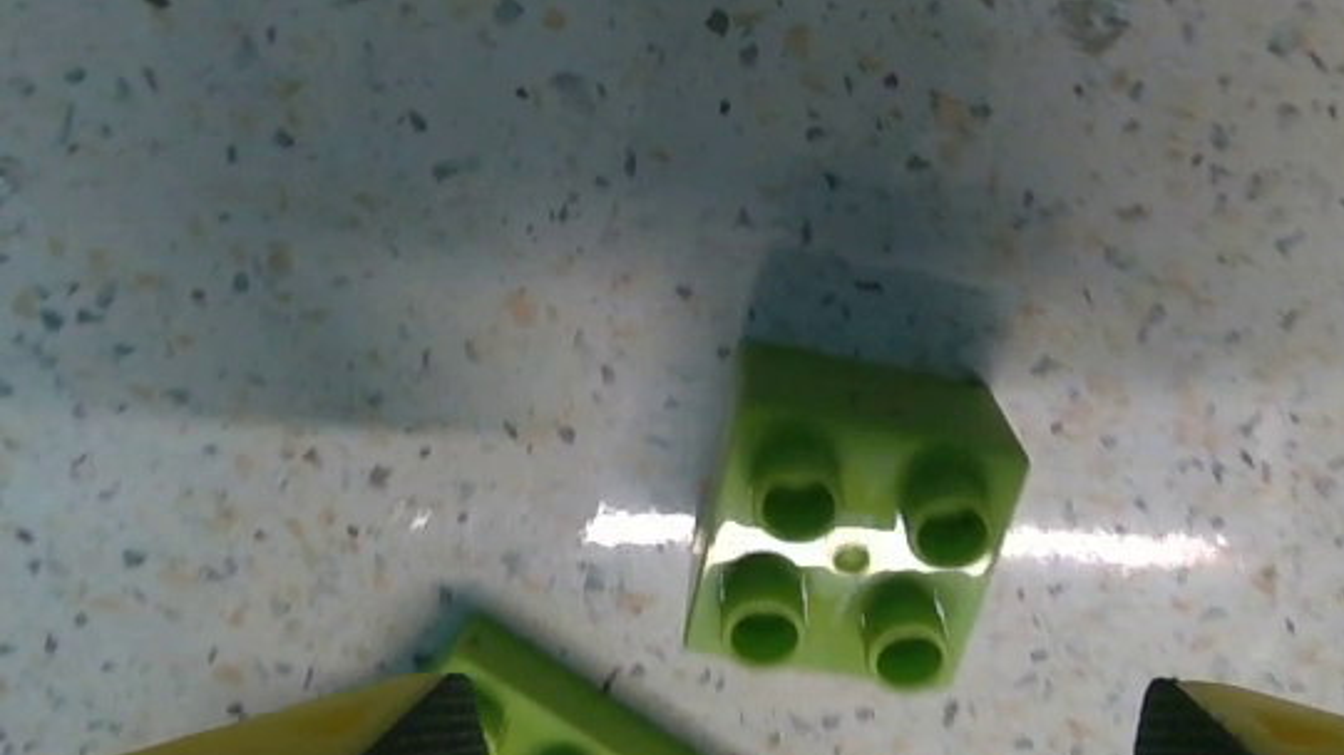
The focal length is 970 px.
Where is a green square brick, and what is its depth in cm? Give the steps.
Pixel: (853, 525)
Opposite edges: (829, 669), (887, 369)
Apparent size = sqrt((887 - 829)^2 + (669 - 369)^2) = 306 px
True size: about 3.4 cm
Depth = focal length * true size / apparent size = 970 * 3.4 / 306 = 10.8 cm
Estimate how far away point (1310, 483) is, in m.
0.125
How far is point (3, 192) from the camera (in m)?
0.104
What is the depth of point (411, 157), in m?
0.105
